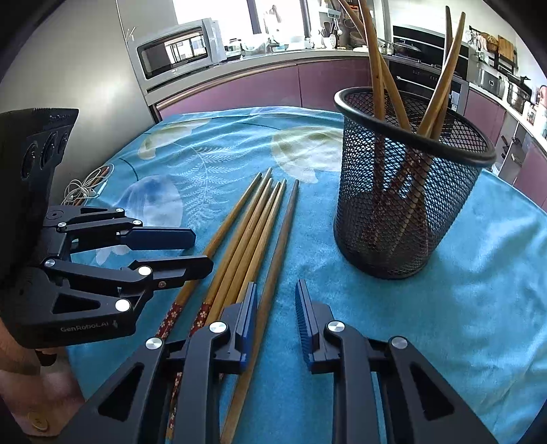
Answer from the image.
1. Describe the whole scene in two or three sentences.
A table covered with a patterned blue cloth stands in a kitchen, with several wooden sticks lying on it beside a black mesh cup that holds more sticks. Black gripper fingers reach in from the bottom, and another black gripper device comes in from the left. Counters with purple cabinets and a microwave are in the background.
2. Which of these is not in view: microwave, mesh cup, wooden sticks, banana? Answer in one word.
Banana
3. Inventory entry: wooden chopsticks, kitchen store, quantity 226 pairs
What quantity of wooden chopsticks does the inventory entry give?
The entry gives a quantity of 226 pairs.
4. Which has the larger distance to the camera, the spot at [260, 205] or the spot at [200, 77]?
the spot at [200, 77]
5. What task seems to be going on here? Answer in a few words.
Sorting chopsticks into a holder
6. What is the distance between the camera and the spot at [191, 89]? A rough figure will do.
57 centimeters
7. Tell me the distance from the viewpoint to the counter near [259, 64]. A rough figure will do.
70 centimeters
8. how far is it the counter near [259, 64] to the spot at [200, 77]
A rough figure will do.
28 centimeters
